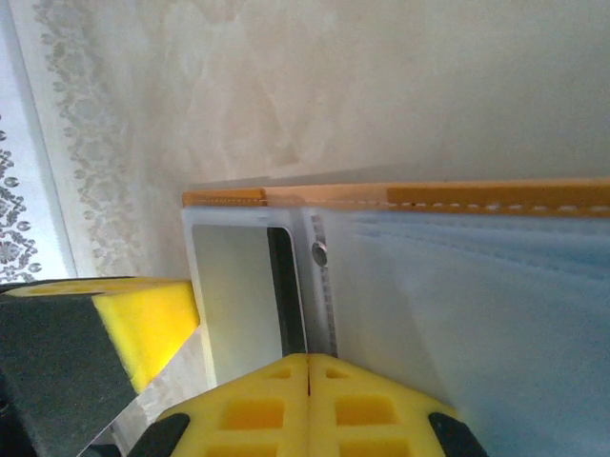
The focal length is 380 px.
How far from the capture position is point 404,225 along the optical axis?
69mm

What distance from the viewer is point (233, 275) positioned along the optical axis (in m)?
0.120

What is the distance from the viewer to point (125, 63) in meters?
0.171

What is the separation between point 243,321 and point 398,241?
66 mm

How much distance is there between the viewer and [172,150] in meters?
0.152

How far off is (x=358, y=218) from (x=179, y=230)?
0.111m

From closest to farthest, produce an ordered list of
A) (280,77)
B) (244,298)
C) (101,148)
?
(280,77), (244,298), (101,148)

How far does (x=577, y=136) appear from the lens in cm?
4.8

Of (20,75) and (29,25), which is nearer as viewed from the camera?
(29,25)

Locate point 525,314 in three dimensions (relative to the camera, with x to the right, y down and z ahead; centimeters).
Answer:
(3.3, 1.2, 5.5)

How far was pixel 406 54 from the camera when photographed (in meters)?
0.064

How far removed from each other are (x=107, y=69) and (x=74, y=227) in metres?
0.282

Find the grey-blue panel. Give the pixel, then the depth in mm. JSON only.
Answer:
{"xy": [457, 305], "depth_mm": 63}

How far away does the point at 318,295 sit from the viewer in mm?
90

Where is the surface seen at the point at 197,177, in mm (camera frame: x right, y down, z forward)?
(-40, -20, 139)

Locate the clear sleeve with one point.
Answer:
(238, 286)

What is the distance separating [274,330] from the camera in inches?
4.11

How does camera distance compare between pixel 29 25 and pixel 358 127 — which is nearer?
pixel 358 127
